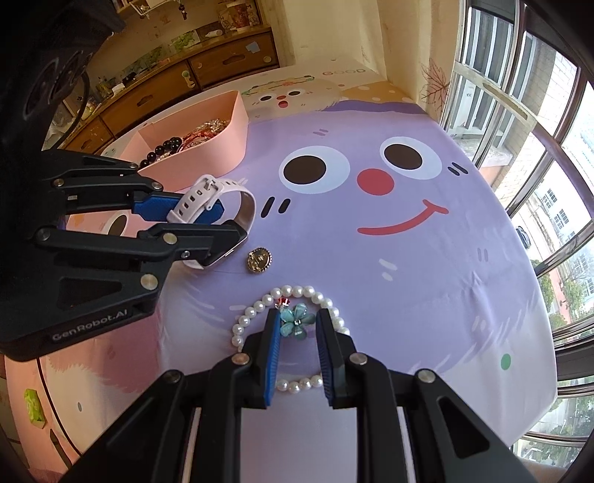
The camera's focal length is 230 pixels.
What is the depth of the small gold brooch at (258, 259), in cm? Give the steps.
Physical size ~ 2.0 cm
Edges: (258, 247), (258, 273)
Size in pixels = 273 - 247 = 26 px
Distance = focal length * physical size / size in pixels = 230 * 2.0 / 26 = 17.7 cm
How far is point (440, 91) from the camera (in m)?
0.180
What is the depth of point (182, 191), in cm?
22.4
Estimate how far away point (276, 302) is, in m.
0.152
